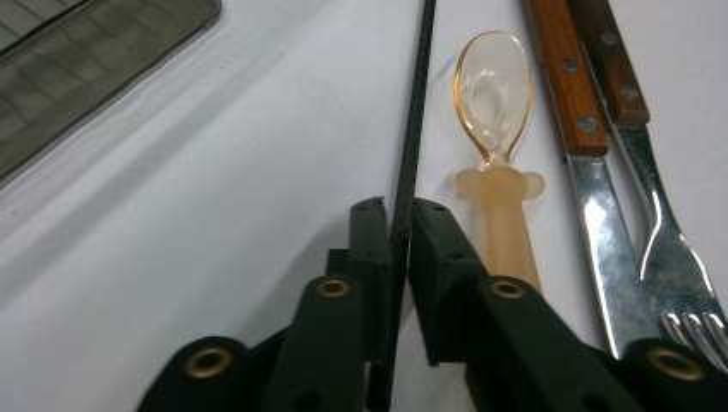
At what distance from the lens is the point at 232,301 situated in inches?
4.19

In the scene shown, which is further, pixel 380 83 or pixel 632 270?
pixel 380 83

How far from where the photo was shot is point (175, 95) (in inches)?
5.23

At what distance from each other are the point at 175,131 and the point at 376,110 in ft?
0.23

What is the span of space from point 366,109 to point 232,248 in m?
0.07

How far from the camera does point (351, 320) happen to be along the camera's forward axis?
0.06 metres

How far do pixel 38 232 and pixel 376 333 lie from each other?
107 mm

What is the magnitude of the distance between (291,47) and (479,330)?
0.12 metres

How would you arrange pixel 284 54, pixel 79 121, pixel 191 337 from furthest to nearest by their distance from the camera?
pixel 284 54 → pixel 79 121 → pixel 191 337

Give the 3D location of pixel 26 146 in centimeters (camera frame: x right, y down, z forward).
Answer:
(-10.3, -1.8, 11.3)

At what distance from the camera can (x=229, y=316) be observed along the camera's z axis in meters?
0.10

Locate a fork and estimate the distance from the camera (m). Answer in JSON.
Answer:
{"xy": [641, 162], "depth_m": 0.127}

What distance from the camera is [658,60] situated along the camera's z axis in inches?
6.13

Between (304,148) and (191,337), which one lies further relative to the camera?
(304,148)

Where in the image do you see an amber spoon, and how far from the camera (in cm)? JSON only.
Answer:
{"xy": [495, 129], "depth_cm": 13.4}

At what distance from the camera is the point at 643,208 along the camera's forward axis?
0.12 meters

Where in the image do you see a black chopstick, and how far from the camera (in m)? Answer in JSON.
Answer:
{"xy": [414, 121], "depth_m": 0.134}

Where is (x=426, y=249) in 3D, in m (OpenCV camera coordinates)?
(0.014, 0.010, 0.083)

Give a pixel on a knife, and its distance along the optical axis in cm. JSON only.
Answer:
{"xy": [574, 129], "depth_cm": 12.6}

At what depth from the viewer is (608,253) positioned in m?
0.11

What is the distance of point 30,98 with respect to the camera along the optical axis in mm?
114
